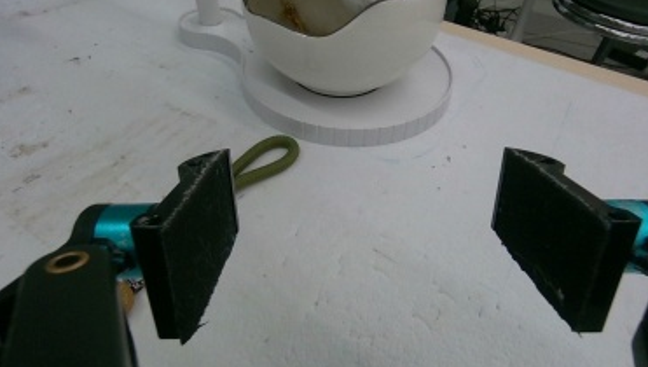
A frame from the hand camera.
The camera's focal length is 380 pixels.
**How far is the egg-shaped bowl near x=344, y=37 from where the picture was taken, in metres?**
0.214 m

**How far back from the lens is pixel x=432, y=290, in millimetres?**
182 mm

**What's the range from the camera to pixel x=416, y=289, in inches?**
7.2 in

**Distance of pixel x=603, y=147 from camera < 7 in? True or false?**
False

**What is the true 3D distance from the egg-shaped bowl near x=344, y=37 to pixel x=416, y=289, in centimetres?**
14.1 cm

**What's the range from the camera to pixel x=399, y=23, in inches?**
8.5 in

